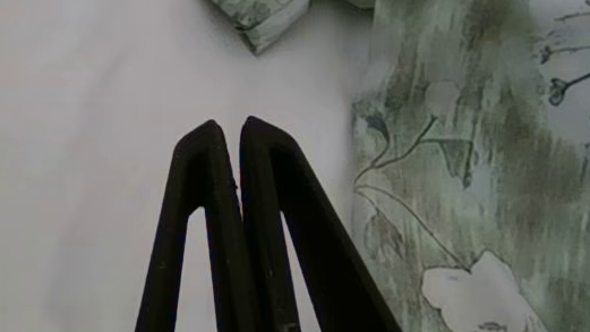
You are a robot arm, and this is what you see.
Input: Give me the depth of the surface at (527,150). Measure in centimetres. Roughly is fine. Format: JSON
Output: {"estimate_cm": 34}
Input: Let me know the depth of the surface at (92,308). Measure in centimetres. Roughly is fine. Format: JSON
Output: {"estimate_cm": 27}
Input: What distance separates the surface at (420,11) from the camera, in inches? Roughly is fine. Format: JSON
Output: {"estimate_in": 13}
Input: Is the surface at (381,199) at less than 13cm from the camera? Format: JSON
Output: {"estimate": false}
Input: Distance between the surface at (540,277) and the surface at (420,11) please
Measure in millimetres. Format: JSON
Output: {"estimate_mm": 120}
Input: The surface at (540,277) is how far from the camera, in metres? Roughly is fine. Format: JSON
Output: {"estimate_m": 0.32}
